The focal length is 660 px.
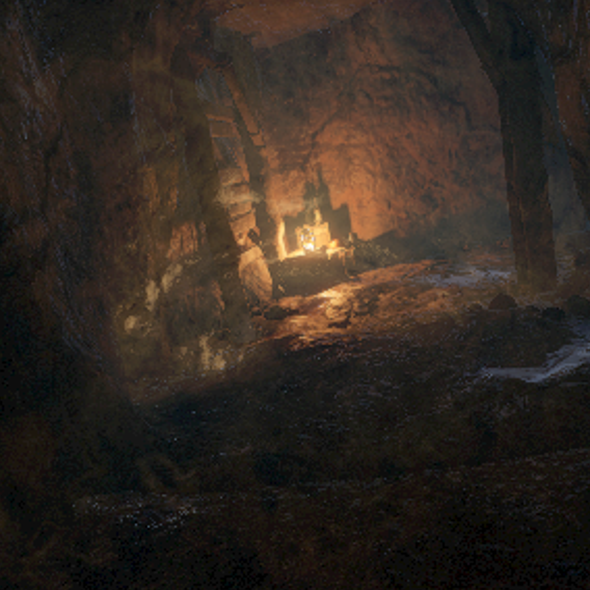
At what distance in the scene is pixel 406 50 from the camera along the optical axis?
12.9 m

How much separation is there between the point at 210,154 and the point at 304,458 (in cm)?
513

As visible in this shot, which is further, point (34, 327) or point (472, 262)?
point (472, 262)

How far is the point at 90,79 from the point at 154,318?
2.93 metres

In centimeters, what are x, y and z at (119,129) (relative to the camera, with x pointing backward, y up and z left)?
(-786, 184, 198)

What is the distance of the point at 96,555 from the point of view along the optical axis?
4124 mm

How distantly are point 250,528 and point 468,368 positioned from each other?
9.86 ft

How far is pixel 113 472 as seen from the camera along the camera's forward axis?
5.49 m

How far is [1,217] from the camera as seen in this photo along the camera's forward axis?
5.33 meters

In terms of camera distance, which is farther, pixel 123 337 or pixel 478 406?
pixel 123 337

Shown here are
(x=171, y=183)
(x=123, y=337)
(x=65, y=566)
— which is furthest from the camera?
(x=171, y=183)

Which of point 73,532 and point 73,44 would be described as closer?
point 73,532

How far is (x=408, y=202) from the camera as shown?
13.6 meters

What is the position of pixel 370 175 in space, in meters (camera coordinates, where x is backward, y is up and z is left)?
(-13.51, 2.35, -1.53)

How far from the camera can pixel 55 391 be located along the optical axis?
545cm

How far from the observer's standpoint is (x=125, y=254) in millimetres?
8123

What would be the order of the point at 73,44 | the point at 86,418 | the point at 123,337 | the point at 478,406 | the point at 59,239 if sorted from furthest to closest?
the point at 123,337
the point at 73,44
the point at 59,239
the point at 86,418
the point at 478,406

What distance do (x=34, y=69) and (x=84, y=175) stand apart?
121cm

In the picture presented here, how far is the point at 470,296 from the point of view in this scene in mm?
9300

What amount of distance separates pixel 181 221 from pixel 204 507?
6.37 m

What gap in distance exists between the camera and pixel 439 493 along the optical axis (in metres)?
4.06

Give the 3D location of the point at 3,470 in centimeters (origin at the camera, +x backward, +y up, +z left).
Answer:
(-432, -115, 189)

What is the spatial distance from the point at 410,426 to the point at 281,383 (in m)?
2.12
